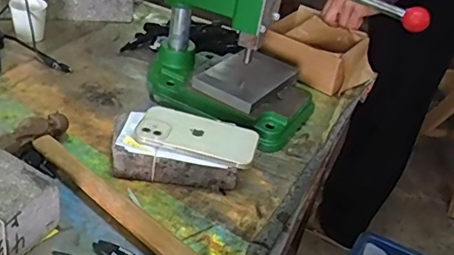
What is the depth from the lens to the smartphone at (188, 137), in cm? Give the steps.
Edge pixels: (138, 122), (255, 151)
Actual size across the line of sight ~ 15.0 cm
Size in pixels = sqrt((255 - 138)**2 + (151 - 122)**2) = 121 px
Focal length ~ 500 px
Distance from the camera = focal length * actual size / size in pixels = 500 * 15.0 / 121 = 62.0 cm
